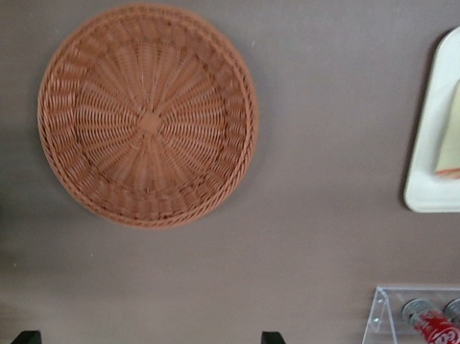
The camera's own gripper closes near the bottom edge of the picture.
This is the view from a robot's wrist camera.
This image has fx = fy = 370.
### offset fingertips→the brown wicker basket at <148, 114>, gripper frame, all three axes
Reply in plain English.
Move 3.4 cm left, 13.8 cm up and 39.7 cm forward.

